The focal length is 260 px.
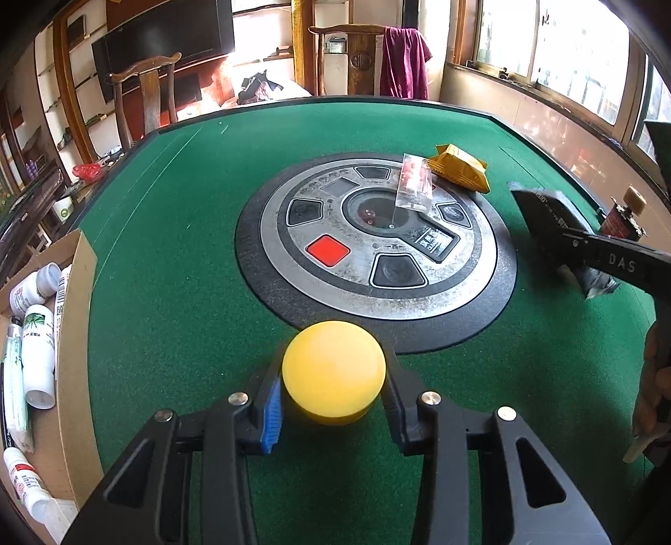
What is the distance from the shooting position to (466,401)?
110mm

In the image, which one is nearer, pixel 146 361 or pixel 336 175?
pixel 146 361

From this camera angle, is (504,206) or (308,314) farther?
(504,206)

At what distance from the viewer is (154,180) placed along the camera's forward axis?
0.857 ft

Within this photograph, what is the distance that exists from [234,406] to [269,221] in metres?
0.15

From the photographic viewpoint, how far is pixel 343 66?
144.3 cm

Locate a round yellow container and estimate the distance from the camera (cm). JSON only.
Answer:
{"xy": [333, 370], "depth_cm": 9.0}

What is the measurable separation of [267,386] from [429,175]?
0.726 ft

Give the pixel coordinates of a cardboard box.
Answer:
(71,334)

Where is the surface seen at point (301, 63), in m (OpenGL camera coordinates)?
(-0.249, 1.628, -1.399)

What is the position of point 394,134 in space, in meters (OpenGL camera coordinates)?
(0.084, 0.207, -0.315)

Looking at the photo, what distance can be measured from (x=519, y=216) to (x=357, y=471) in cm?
26.1

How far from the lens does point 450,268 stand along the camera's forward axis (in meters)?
0.16

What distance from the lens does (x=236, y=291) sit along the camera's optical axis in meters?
0.15

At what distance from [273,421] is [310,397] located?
1.6 cm

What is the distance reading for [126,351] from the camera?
0.12 m

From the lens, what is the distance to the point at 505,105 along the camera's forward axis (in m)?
0.99

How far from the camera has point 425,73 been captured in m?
0.79

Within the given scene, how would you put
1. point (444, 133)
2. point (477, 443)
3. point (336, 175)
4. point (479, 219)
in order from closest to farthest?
1. point (477, 443)
2. point (479, 219)
3. point (336, 175)
4. point (444, 133)
